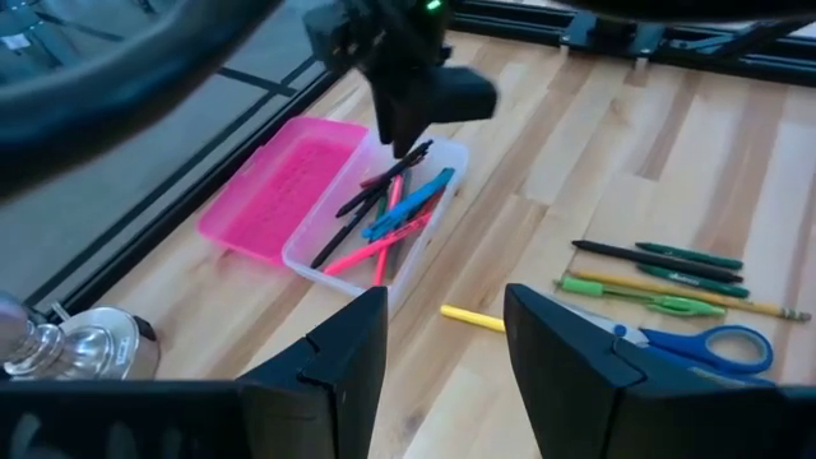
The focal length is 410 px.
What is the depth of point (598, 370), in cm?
6.3
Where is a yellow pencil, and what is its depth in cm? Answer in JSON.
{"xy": [763, 307], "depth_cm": 34.8}
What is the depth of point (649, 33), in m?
0.574
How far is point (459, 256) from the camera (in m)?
0.435
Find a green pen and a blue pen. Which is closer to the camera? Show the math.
Green pen: at (706, 259), depth ≈ 38.2 cm
Blue pen: at (386, 223), depth ≈ 44.6 cm
Compare the depths: 38.2 < 44.6
Answer: green pen
